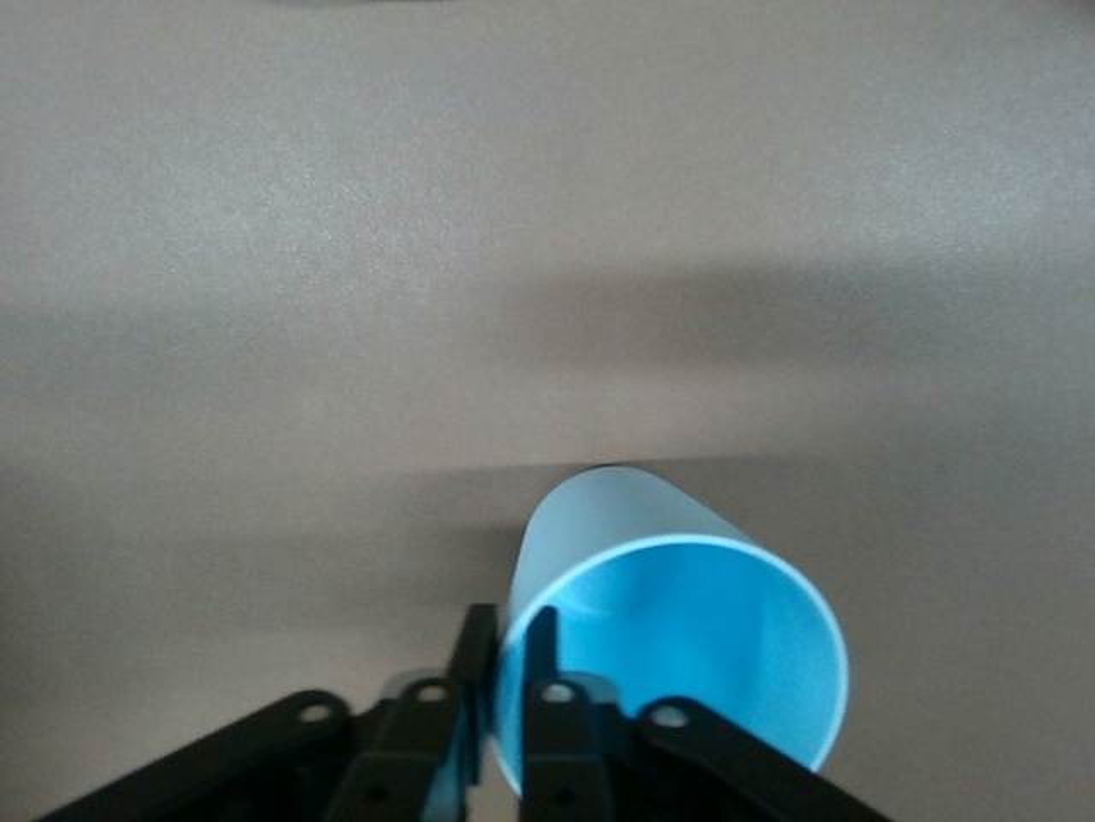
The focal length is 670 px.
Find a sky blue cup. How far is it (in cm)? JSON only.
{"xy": [674, 607], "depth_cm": 21.4}
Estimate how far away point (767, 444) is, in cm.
21.4
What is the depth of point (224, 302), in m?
0.206
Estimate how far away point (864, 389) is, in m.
0.209
